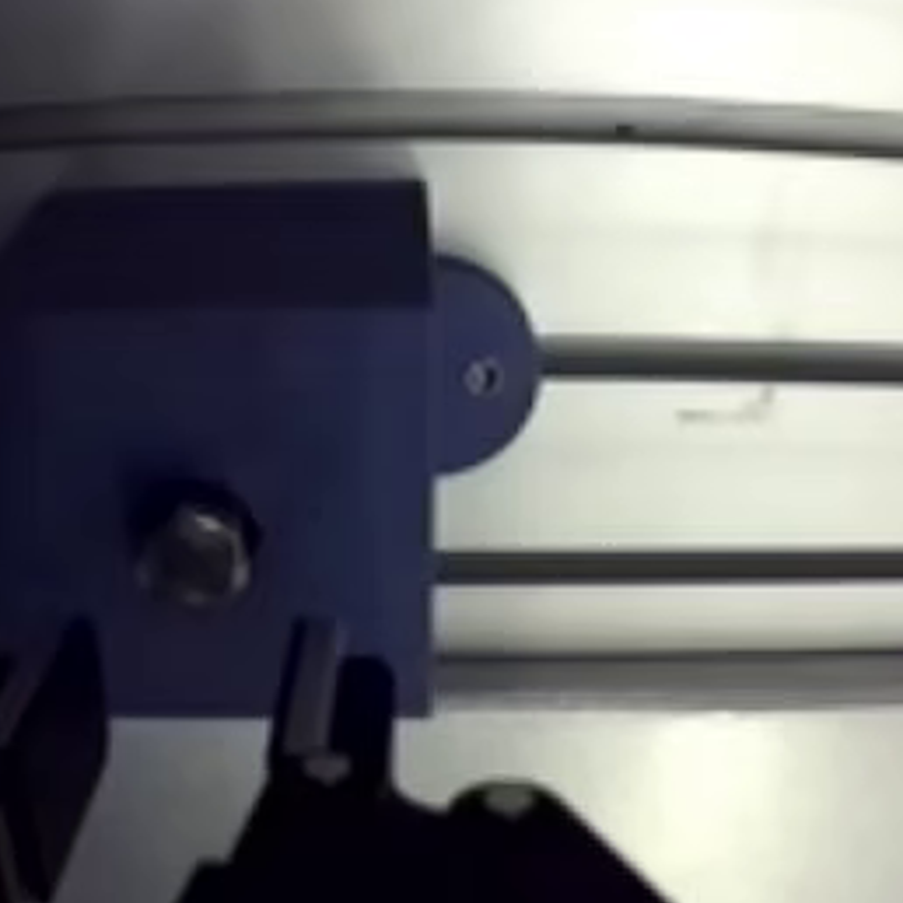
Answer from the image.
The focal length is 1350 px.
In this picture, how far from the camera is the metal bolt at (197,544)? In centimetres, please. No need to be exact. Reply in plain English. Answer: It's 20 cm away.
